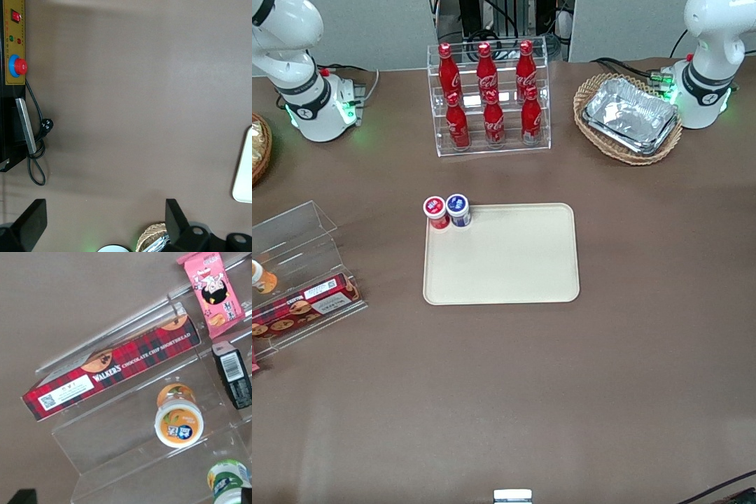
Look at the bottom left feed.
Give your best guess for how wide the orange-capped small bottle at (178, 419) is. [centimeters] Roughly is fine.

5 cm

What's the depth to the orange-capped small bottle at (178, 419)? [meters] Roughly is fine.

0.39 m

